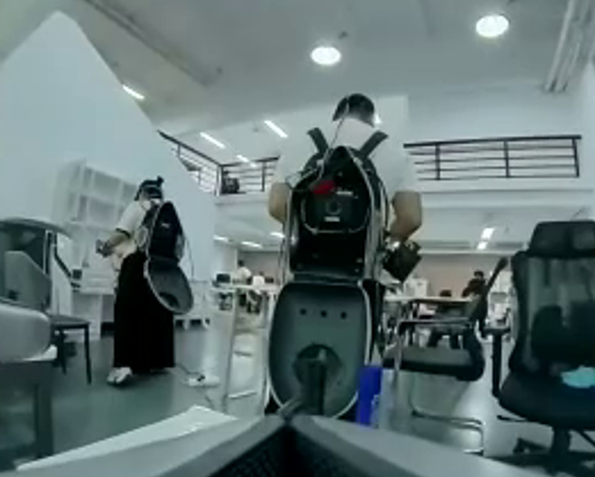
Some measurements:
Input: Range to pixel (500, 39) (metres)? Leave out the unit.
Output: 4.85
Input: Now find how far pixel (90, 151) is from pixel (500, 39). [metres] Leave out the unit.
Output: 6.34
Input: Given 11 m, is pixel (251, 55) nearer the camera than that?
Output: yes
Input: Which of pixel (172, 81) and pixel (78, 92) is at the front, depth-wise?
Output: pixel (78, 92)
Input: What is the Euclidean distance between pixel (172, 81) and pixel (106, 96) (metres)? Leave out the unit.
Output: 4.26
